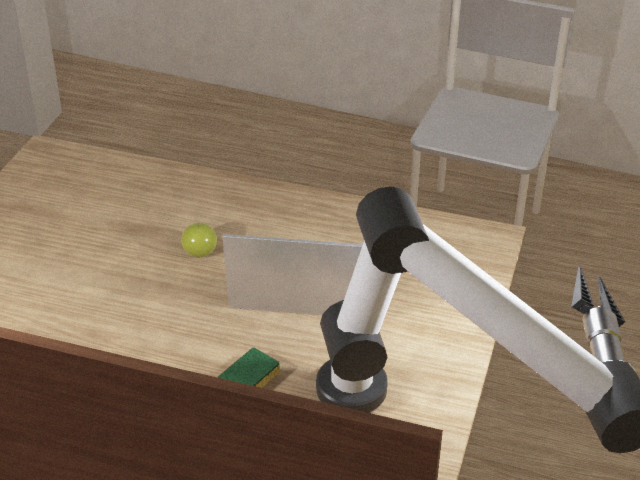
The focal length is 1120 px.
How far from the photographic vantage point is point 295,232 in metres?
2.66

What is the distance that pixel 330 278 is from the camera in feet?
7.70

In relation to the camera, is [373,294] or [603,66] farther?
[603,66]

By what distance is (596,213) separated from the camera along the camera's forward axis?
427.6 cm

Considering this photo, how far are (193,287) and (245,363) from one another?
0.980 ft

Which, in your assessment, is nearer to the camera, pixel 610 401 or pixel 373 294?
pixel 610 401

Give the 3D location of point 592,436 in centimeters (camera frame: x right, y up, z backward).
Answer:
(82.7, -59.7, -340.2)

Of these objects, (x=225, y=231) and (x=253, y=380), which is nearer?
(x=253, y=380)

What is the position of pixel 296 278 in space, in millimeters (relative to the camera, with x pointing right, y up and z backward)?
(-49, -81, -2357)

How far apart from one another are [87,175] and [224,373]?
826 millimetres

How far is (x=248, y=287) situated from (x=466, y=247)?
54.9 centimetres

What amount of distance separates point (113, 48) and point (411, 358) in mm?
3206

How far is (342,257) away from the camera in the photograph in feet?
7.54

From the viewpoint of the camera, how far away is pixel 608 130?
4406 millimetres

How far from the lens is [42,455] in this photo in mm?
1798

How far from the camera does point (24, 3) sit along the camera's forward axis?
434.7 centimetres

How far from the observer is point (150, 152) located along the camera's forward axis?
458.4 centimetres
